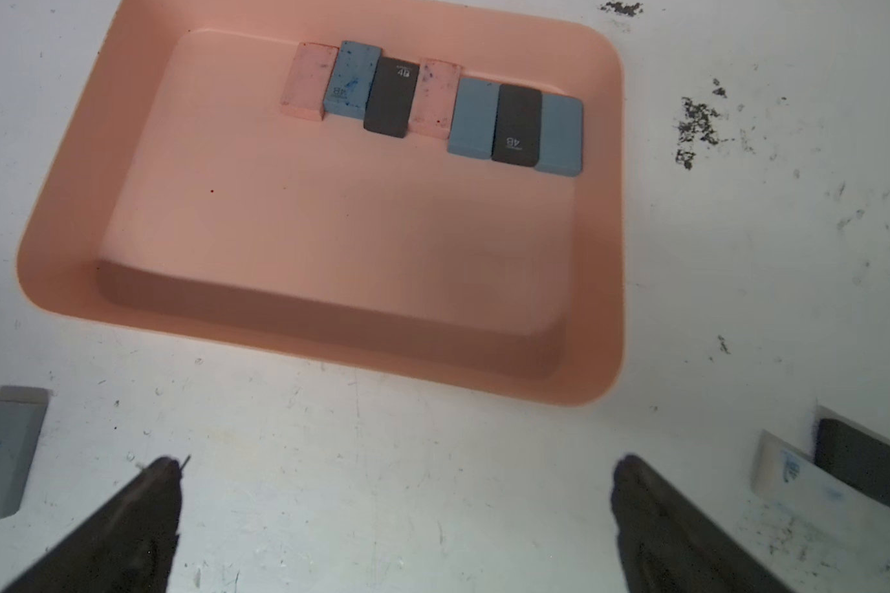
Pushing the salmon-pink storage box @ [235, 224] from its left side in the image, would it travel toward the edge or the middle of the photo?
the middle
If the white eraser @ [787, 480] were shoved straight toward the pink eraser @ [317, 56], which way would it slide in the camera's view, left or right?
left
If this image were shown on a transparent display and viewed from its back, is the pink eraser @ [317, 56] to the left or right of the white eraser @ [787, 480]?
right
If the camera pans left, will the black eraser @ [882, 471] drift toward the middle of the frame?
no
